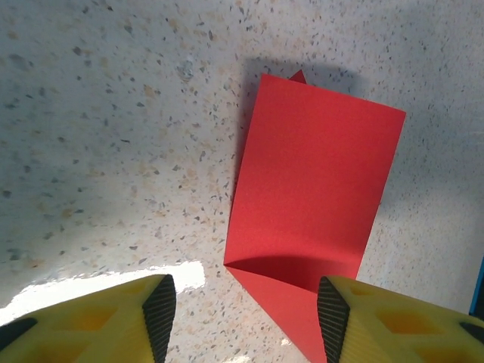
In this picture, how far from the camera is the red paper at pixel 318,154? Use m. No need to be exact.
0.15m
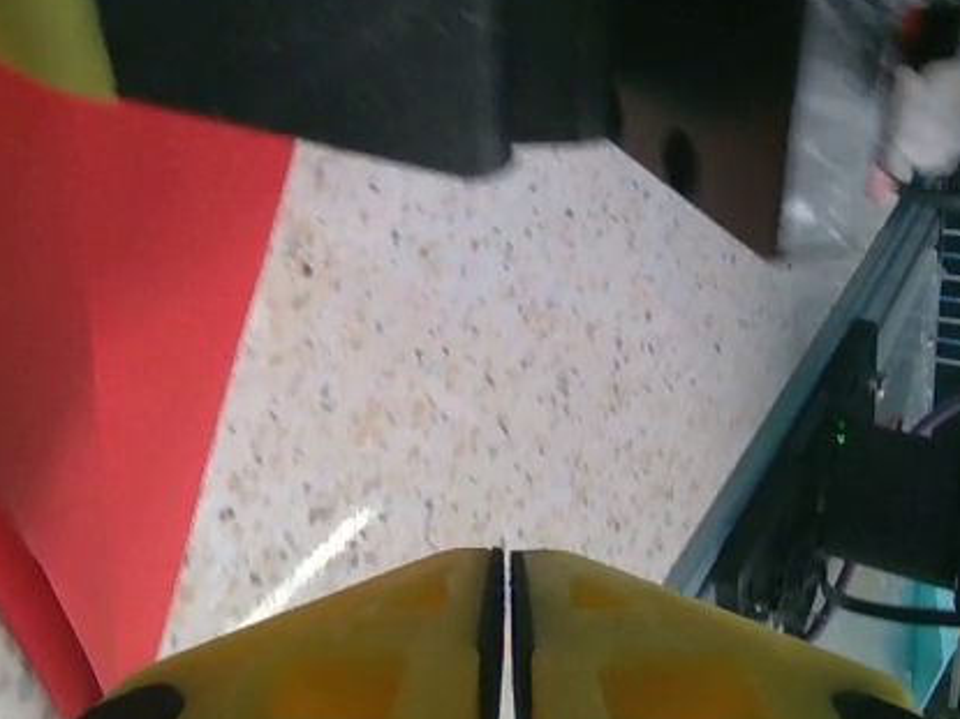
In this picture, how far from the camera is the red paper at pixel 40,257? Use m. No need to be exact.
0.11m
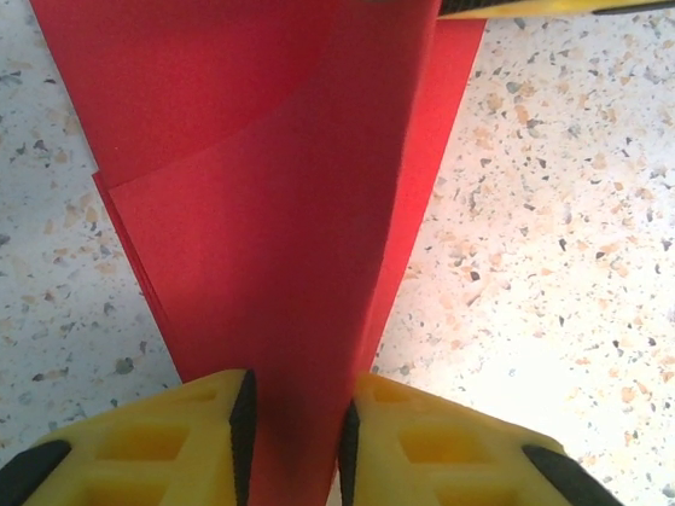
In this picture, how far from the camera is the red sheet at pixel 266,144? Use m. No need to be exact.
0.10m
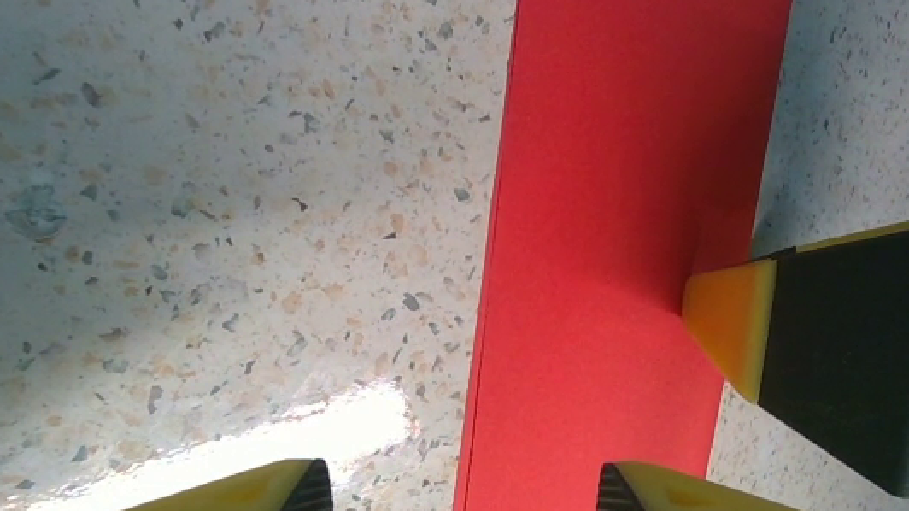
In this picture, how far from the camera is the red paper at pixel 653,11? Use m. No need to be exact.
0.18m
